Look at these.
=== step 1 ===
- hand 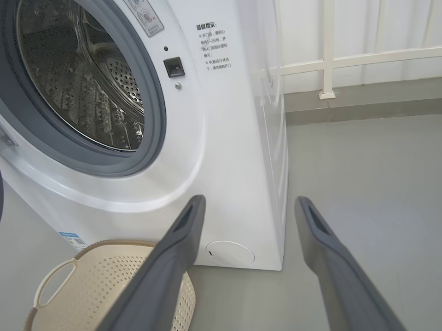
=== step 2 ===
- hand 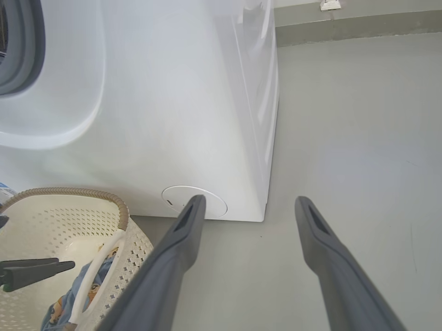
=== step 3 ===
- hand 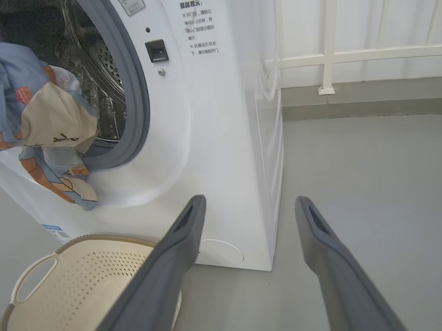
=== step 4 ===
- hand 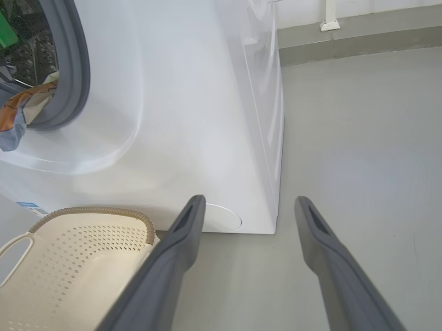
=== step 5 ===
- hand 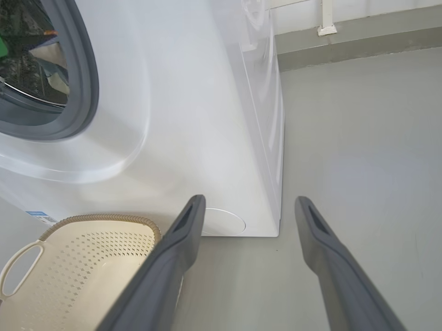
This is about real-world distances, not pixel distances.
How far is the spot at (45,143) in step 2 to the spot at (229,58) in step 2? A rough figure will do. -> About 0.29 m.
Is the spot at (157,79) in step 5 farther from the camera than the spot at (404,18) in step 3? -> No.
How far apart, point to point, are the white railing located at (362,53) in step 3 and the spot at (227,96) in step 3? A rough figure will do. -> About 0.91 m.
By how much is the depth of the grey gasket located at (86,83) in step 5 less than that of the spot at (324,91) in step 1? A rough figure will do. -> 0.73 m.
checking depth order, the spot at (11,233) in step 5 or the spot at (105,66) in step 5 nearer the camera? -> The spot at (105,66) in step 5.
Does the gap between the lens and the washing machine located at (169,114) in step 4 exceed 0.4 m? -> No.
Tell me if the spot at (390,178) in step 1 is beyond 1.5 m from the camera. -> No.
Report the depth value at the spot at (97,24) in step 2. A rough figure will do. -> About 0.18 m.
